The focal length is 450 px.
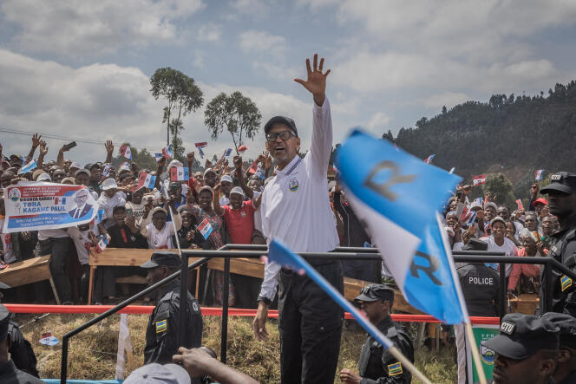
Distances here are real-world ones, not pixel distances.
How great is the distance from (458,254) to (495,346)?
2.04 ft

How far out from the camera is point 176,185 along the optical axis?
8.77 metres

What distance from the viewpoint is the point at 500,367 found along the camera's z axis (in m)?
2.25

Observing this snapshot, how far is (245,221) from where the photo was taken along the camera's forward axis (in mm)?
7641

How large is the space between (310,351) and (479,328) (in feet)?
7.27

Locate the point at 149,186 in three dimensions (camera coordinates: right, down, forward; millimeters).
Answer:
(-2733, -103, 8898)

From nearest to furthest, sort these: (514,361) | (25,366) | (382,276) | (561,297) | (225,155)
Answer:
(514,361) → (561,297) → (25,366) → (382,276) → (225,155)

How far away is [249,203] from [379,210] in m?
6.23

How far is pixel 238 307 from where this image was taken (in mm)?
7426

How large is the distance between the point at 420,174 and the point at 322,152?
51.5 inches

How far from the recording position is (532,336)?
2.24m

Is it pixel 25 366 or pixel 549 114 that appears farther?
pixel 549 114

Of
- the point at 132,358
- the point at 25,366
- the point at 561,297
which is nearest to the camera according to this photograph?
the point at 561,297

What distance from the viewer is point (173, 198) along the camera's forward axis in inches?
314

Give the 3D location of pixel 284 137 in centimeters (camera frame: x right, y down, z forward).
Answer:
(-3, -38, 312)

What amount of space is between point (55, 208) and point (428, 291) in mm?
7067

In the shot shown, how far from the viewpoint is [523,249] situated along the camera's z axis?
279 inches

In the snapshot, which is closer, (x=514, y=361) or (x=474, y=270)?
(x=514, y=361)

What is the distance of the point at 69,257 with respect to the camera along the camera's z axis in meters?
7.84

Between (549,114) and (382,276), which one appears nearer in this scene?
(382,276)

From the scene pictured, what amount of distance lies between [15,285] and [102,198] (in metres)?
2.05

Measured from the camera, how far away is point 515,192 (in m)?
57.3

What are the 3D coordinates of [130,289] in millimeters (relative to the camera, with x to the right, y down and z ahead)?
(-2796, 1741, 8000)
